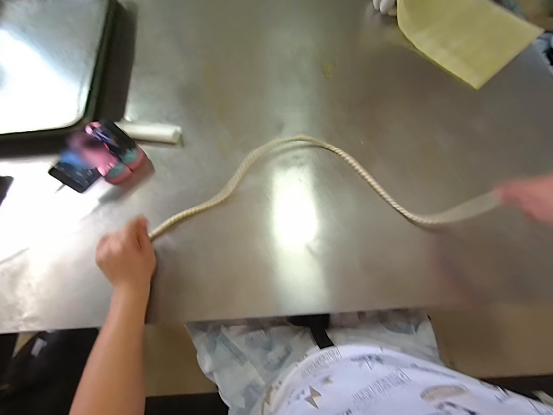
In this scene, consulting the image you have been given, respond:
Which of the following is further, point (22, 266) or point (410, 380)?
point (22, 266)

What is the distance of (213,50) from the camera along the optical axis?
2.274 ft

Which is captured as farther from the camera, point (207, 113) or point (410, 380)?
point (207, 113)

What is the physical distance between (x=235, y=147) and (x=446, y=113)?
62.8cm

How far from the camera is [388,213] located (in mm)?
532

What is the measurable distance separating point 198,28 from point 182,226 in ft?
2.00

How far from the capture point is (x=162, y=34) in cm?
69.1

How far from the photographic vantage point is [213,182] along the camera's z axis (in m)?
0.54

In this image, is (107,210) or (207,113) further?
(207,113)

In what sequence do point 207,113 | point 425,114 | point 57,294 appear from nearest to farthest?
point 57,294, point 207,113, point 425,114

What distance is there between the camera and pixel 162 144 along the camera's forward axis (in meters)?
0.57

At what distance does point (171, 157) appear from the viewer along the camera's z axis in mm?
567

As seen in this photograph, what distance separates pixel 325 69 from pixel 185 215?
0.56 metres

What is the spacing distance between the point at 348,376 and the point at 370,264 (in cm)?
21.7

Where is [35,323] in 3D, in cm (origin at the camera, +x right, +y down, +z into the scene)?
(-45.2, 21.7, 43.9)

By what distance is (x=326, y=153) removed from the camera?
570 millimetres

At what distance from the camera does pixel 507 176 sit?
2.276ft

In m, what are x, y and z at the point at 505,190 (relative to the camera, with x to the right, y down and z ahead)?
(0.403, -0.031, 0.414)

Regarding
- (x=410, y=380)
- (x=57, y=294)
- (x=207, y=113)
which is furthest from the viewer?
(x=207, y=113)

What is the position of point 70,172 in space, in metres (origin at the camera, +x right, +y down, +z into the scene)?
(-0.424, -0.071, 0.481)

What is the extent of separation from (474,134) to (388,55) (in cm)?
35.5

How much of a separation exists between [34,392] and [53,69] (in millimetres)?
1173

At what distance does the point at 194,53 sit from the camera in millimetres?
690
